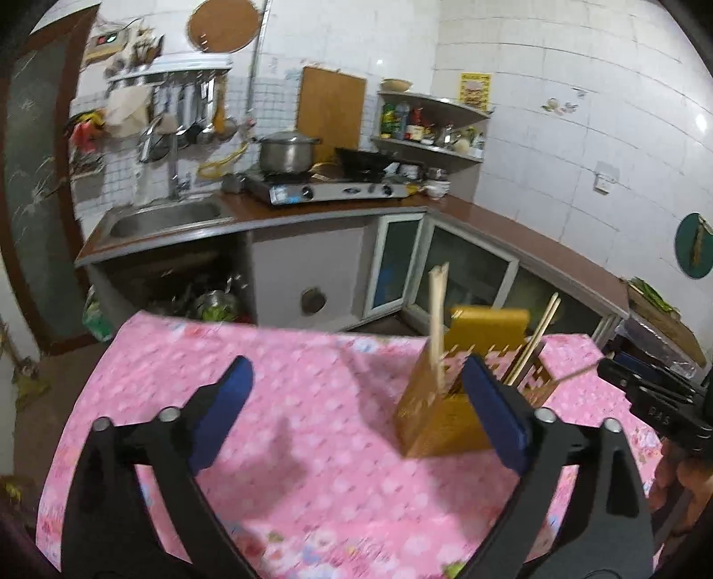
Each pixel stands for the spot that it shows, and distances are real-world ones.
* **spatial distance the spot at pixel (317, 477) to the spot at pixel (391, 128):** 1793 mm
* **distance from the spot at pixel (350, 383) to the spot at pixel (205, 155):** 1238 mm
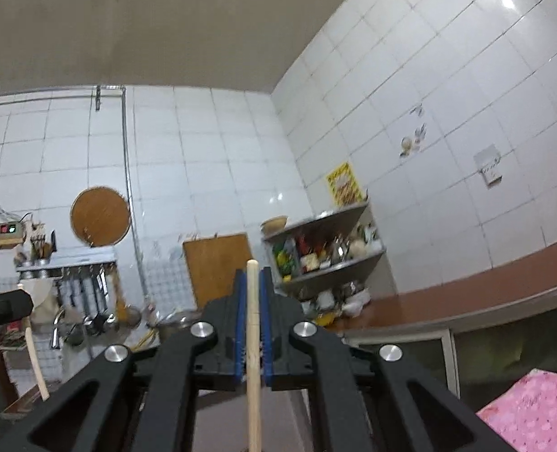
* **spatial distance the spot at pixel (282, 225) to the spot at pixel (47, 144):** 1654 mm
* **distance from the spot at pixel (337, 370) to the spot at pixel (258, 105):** 2508 mm
